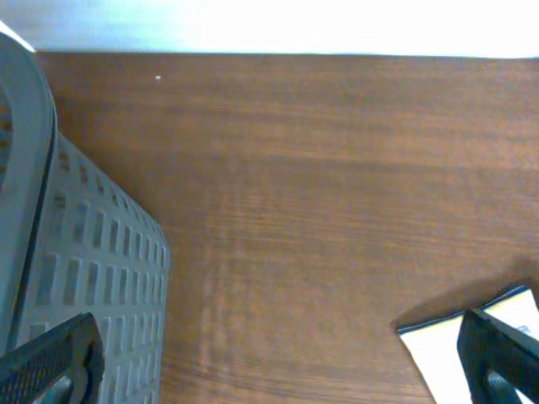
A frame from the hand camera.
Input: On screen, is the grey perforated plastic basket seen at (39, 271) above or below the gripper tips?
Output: above
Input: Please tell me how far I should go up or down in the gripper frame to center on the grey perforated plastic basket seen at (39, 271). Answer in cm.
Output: down 4.0
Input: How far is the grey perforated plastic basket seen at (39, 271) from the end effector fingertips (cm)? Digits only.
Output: 15.2
